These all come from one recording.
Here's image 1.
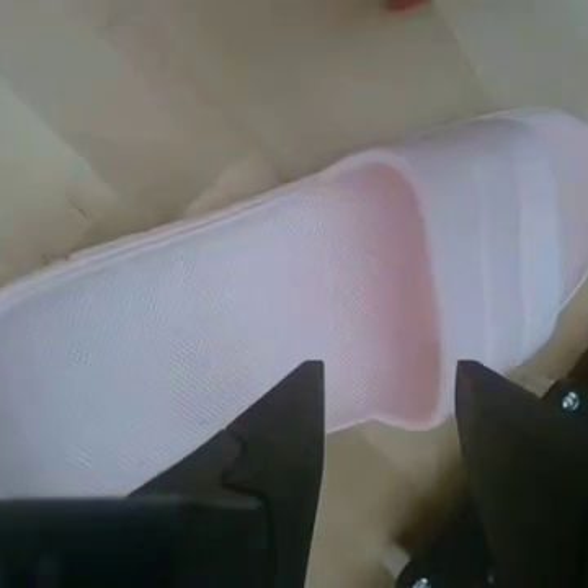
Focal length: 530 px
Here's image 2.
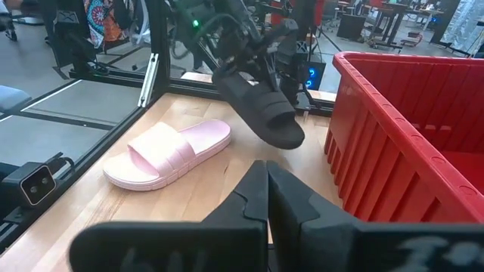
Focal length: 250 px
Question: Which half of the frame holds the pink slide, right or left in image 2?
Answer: left

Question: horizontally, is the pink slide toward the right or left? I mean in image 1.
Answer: right

